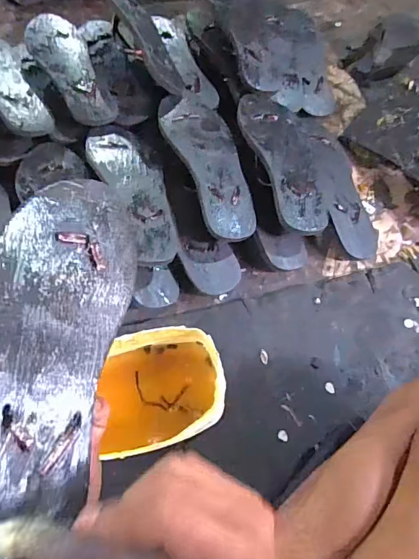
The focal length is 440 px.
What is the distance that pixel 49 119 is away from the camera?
2.121ft

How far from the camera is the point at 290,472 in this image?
52.4 centimetres

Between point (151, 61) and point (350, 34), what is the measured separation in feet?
1.51

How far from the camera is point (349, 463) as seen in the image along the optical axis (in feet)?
1.38

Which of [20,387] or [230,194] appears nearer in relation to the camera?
[20,387]

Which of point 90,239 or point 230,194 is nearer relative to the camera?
point 90,239

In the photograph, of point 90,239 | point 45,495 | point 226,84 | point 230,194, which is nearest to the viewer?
point 45,495

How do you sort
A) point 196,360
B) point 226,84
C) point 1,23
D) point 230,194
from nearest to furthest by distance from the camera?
point 196,360 < point 230,194 < point 226,84 < point 1,23

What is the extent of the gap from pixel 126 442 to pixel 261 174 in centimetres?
40.7

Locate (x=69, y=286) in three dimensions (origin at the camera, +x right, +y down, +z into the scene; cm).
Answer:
(-9.0, 0.4, 28.2)

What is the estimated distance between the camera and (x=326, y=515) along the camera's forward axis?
410mm

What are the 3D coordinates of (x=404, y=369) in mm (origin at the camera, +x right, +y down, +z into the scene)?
(260, 120, 582)

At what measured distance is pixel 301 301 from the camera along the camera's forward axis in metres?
0.61

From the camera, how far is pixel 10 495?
23.2 centimetres

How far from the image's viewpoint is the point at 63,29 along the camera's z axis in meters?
0.71

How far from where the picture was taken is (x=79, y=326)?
28.1cm

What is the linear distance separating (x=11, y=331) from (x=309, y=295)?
0.44 metres

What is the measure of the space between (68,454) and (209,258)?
39.1cm

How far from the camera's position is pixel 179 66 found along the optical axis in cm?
70.0

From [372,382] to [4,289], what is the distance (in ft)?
1.55

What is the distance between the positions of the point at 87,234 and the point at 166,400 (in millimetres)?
296

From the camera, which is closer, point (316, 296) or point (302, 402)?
point (302, 402)

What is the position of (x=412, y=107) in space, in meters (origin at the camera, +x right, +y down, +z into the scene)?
(0.310, -0.263, 0.668)
